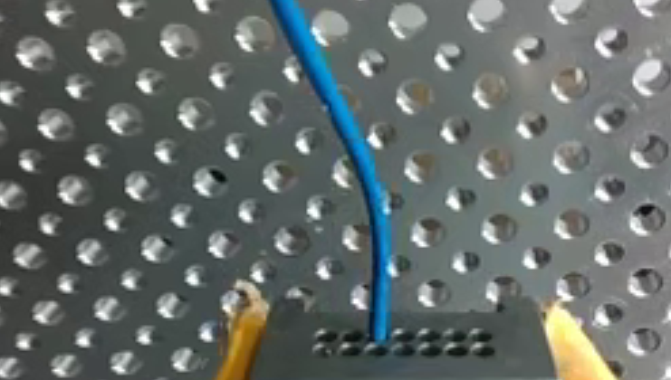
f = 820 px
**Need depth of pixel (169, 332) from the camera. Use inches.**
approx. 10.1 in

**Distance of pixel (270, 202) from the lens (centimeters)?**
approx. 23.4 cm

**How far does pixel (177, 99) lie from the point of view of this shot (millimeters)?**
approx. 226 mm

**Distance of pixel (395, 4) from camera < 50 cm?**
yes

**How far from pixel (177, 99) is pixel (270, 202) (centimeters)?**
approx. 3.8 cm

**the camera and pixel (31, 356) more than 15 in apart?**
no

